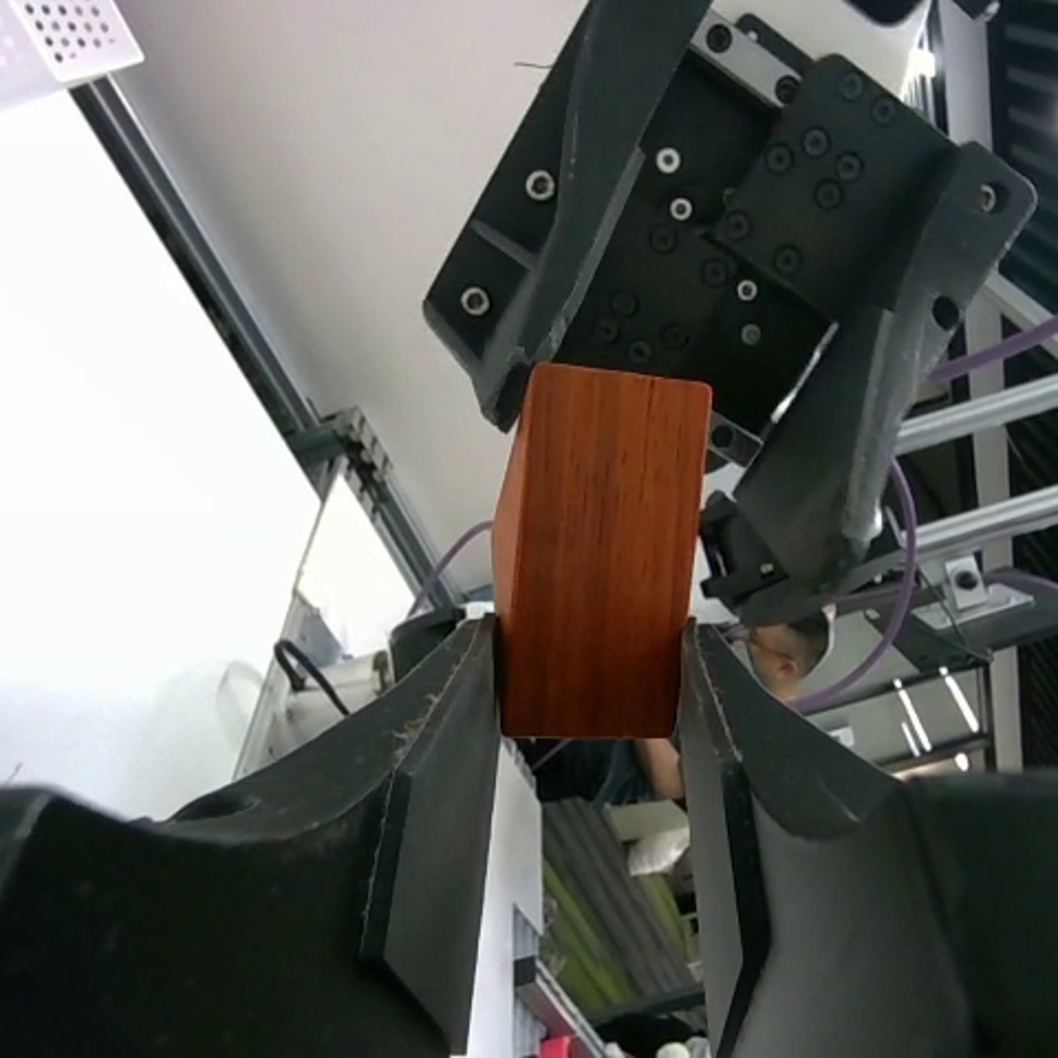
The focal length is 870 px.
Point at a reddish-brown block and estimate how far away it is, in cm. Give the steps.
Pixel: (602, 490)
Endpoints: (572, 737), (612, 373)
Apparent size = √((612 - 572)² + (737 - 373)²) = 366 px
True size ≈ 6.0 cm
Depth = focal length × true size / apparent size = 870 × 6.0 / 366 = 14.3 cm
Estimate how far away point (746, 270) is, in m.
0.21
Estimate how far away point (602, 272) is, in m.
0.21
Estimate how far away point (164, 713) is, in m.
0.54
